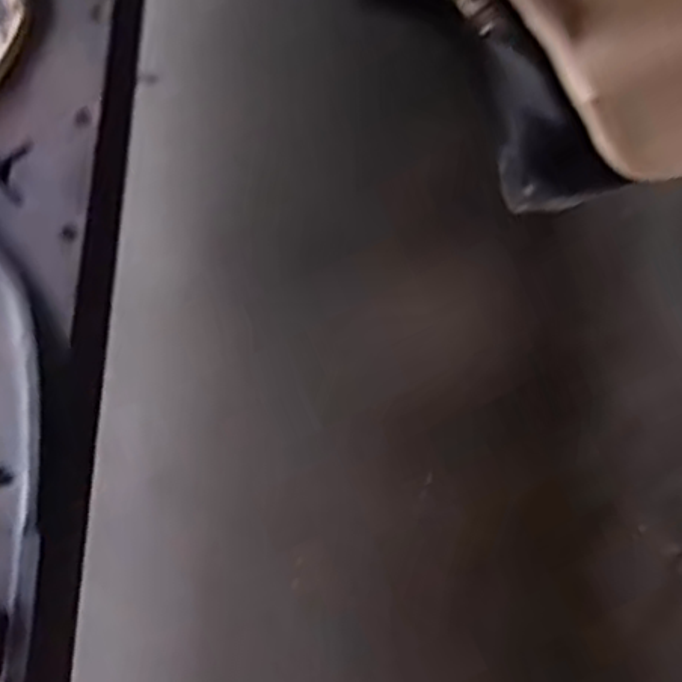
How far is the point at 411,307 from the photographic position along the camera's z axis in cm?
161.9

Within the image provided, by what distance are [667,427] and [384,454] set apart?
472mm

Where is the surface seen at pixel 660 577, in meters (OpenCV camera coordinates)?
(0.519, 0.382, 1.415)

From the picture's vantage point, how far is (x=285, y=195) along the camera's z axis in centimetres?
166.0

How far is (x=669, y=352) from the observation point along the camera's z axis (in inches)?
57.52

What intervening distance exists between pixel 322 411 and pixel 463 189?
1.486ft

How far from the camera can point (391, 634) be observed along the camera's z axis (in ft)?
4.750

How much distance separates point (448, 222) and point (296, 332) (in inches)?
12.87

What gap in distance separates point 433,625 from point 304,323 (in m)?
0.565

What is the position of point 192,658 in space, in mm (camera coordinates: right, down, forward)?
(-233, 496, 1372)

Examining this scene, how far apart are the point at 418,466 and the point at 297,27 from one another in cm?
78.6

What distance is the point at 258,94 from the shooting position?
169.8 centimetres

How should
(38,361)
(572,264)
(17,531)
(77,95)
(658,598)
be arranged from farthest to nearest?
(572,264)
(658,598)
(77,95)
(38,361)
(17,531)

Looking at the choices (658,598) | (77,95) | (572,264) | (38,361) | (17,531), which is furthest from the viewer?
(572,264)

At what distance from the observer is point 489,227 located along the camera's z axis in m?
1.586

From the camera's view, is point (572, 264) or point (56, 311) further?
point (572, 264)

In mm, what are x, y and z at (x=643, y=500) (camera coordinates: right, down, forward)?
(497, 261, 1450)

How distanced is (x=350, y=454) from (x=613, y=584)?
49.1cm

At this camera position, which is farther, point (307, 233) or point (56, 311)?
point (307, 233)

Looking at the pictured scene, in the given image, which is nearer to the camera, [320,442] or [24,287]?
[24,287]

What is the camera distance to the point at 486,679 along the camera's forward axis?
142.6 cm

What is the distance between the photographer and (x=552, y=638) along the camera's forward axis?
1442 mm

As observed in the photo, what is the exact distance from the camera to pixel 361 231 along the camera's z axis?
1649 millimetres
